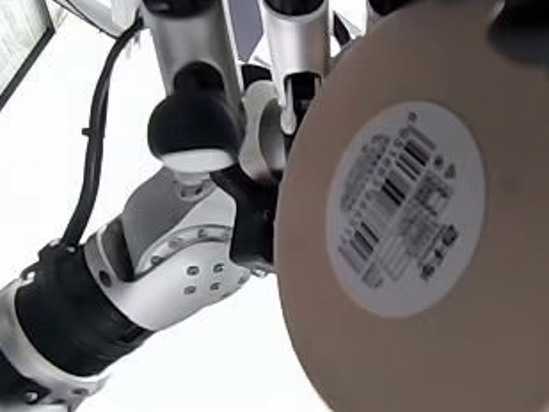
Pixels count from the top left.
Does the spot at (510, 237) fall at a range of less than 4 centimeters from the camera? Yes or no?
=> No.
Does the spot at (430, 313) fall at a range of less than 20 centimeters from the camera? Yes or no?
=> Yes.
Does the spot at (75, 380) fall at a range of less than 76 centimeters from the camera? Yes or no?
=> Yes.
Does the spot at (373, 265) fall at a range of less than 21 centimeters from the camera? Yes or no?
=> Yes.
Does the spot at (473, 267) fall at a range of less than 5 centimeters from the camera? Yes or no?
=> No.
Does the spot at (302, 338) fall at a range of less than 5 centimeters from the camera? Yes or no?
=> No.
